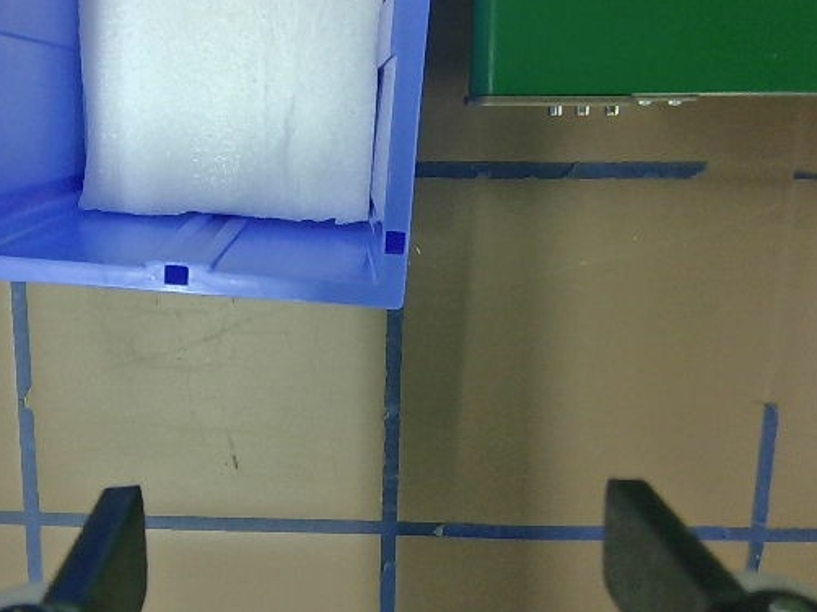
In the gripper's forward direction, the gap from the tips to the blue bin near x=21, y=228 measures 0.213 m.
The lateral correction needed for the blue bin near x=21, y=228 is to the left.
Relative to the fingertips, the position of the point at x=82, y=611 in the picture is lower.
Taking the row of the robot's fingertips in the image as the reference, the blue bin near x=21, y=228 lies above it.
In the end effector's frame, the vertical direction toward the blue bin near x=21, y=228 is up.
